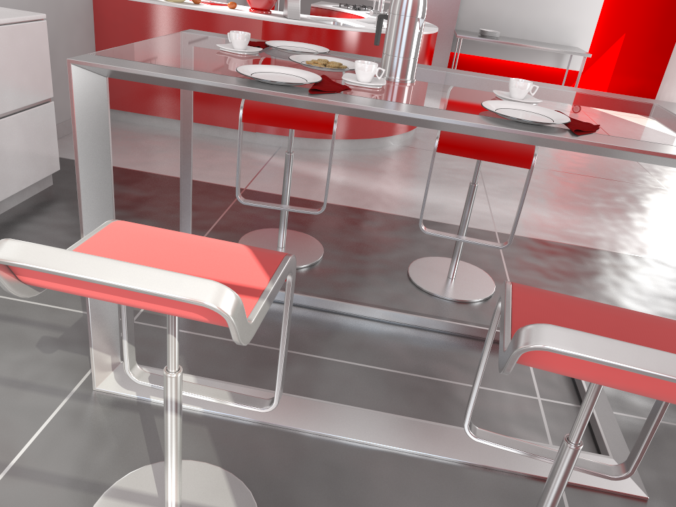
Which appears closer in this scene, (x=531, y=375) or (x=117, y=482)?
(x=117, y=482)

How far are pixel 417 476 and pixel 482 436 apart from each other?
1.10 feet

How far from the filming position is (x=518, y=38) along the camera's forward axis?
7.37 metres

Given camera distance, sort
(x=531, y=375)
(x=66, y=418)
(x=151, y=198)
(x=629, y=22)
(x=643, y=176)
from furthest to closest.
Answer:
(x=629, y=22)
(x=643, y=176)
(x=151, y=198)
(x=531, y=375)
(x=66, y=418)

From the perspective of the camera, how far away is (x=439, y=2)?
7309mm

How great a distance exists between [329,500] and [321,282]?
117 cm

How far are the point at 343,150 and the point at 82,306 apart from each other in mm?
2642

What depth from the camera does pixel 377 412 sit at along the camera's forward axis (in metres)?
1.83

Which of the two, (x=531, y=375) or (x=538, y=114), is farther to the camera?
(x=531, y=375)

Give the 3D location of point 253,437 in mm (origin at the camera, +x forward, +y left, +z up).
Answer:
(1735, 251, -545)

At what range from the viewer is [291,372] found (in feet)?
6.64

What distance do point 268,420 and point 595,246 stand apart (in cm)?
240

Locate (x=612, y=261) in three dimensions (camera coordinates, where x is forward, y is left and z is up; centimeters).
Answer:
(323, -151, -4)

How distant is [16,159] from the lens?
2781 mm

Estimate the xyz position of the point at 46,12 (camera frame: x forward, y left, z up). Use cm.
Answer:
(356, 177, 146)

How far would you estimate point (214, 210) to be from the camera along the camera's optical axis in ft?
10.4

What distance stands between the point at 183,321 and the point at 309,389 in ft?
1.94

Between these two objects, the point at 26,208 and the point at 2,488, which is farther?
the point at 26,208

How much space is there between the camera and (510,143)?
2.32 m

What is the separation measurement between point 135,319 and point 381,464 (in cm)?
107

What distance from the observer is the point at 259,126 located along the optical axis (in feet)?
13.9

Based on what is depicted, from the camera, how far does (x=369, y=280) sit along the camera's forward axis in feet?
8.81

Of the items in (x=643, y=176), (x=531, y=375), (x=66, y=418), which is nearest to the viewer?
(x=66, y=418)
